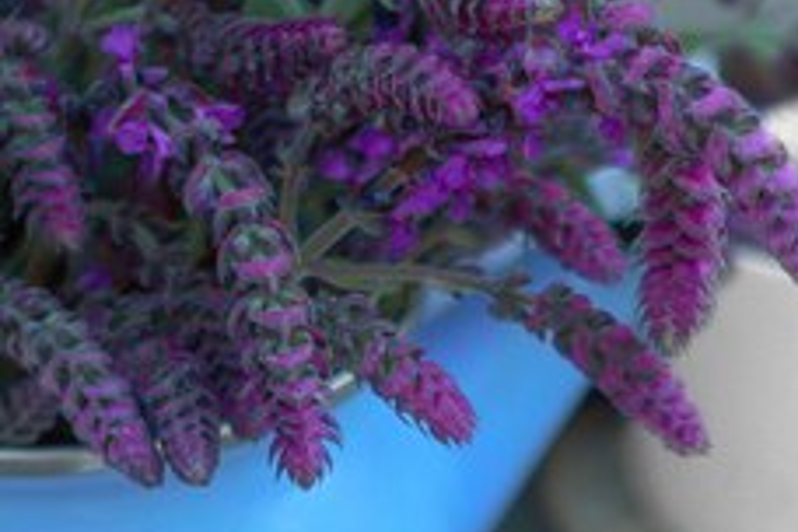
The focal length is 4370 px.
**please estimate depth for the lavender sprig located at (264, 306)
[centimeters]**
68.4 centimeters

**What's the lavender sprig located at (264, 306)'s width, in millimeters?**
13 millimeters

